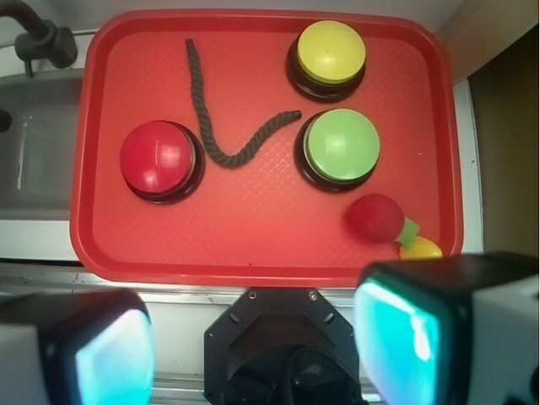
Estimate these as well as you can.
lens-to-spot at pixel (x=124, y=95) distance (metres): 0.302
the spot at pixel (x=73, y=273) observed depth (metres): 0.285
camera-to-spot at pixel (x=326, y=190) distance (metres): 0.293
